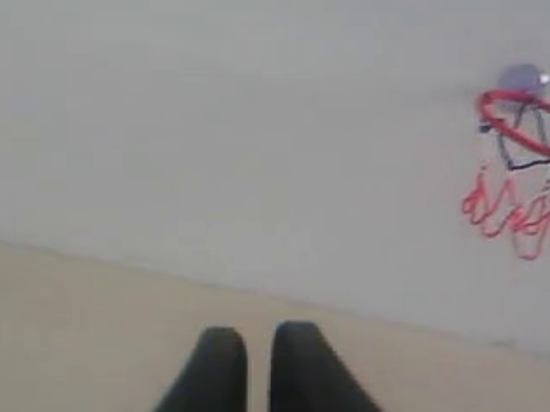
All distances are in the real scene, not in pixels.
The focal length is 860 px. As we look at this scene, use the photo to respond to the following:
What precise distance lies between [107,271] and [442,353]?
28.9cm

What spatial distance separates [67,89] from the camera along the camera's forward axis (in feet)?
2.071

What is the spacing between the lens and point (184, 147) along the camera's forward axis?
2.156 ft

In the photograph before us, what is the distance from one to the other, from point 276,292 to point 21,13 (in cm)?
30.2

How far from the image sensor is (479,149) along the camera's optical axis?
0.679m

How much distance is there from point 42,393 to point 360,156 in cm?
29.7

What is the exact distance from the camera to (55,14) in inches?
23.95

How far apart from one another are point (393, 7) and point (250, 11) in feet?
0.345

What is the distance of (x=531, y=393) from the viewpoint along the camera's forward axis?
28.04 inches

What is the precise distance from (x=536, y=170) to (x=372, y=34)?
175 mm

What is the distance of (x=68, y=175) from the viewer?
0.662 m

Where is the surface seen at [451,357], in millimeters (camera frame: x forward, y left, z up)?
(730, -148, -127)

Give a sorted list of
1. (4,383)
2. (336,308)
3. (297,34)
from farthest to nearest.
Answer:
(336,308) → (297,34) → (4,383)

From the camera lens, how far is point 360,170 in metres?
0.679

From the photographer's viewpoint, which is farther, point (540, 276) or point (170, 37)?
point (540, 276)

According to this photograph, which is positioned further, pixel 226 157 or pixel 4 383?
pixel 226 157

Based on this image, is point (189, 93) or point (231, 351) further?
point (189, 93)

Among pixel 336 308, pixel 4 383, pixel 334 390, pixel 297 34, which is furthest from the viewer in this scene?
pixel 336 308

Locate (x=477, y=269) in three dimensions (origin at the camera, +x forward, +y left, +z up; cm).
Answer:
(72.7, -17.0, -5.4)

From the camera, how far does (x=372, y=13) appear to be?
24.76 inches

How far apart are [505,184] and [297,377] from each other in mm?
622

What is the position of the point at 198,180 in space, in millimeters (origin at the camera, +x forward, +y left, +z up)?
(671, 60, 20)

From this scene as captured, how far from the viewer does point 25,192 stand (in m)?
0.667
